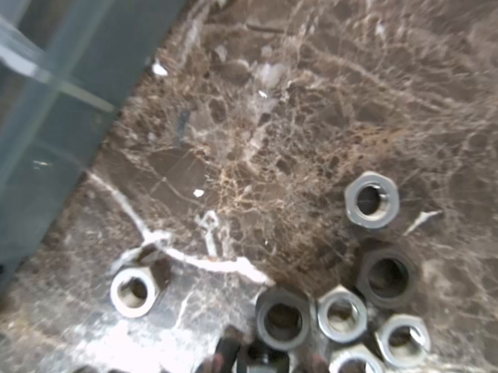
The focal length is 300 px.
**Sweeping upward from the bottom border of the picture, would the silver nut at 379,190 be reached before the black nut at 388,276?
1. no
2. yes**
1.

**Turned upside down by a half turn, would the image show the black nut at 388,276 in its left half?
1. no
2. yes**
2.

